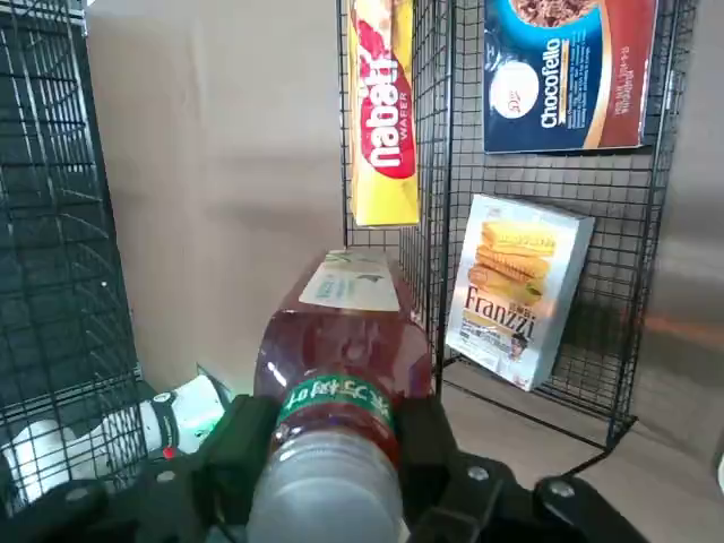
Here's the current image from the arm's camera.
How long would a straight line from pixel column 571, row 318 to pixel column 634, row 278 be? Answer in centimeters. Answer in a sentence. A straight line from pixel column 571, row 318 to pixel column 634, row 278 would be 6.4 centimeters long.
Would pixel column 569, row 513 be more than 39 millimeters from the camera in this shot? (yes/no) Yes.
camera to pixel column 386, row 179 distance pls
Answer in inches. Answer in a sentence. From the viewpoint of this photo, pixel column 386, row 179 is 9.5 inches away.
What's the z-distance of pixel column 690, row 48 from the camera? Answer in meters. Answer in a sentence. Relative to the camera, pixel column 690, row 48 sits at a depth of 0.300 meters.
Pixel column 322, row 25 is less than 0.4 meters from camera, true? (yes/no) No.
